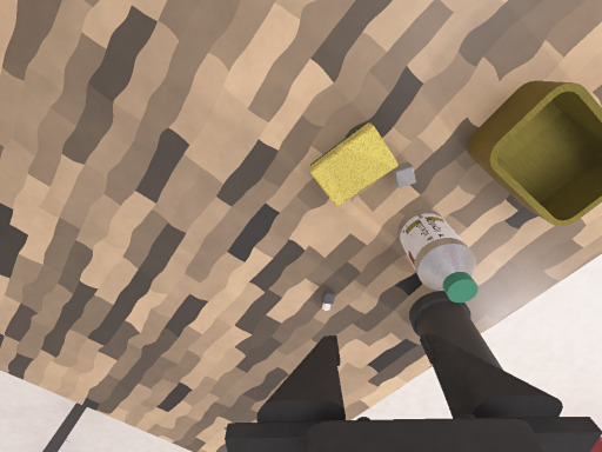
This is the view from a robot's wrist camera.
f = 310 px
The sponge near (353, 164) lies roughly 24.8 cm from the fingertips.
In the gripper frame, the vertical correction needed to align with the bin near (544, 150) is 3.2 cm up.
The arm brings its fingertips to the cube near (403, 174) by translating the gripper 8.9 cm right, 0.5 cm up and 25.3 cm forward.
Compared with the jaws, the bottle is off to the right.
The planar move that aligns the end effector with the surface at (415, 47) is 8.8 cm right and 14.0 cm up.
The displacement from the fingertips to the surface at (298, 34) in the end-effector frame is 3.8 cm left, 15.2 cm up and 27.6 cm forward.
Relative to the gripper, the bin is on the right.
